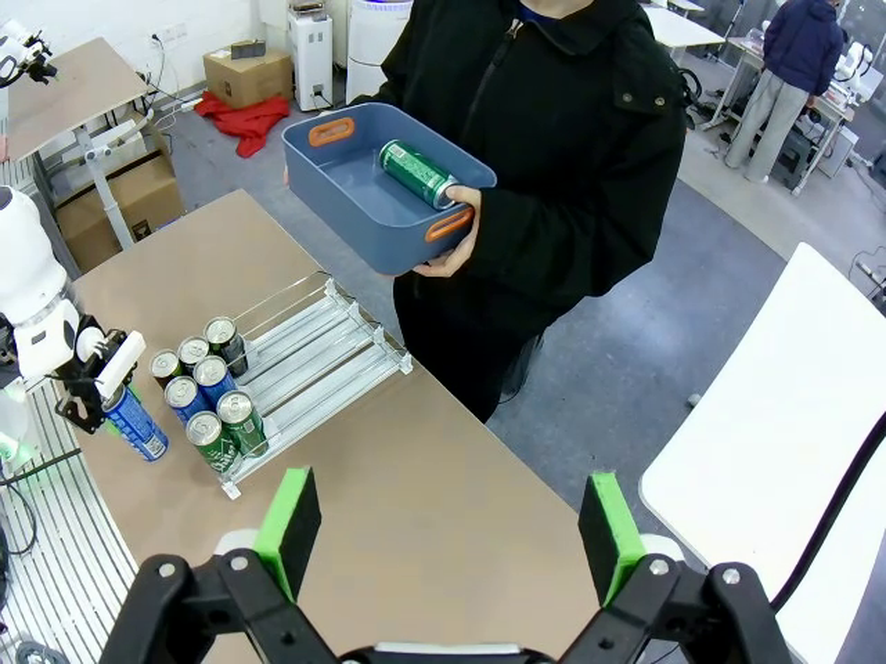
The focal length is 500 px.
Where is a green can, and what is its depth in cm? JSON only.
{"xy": [416, 173], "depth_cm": 69.2}
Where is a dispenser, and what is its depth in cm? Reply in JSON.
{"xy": [321, 363], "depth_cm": 85.8}
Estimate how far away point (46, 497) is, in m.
0.76
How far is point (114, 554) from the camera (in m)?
0.73
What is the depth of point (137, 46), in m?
2.49
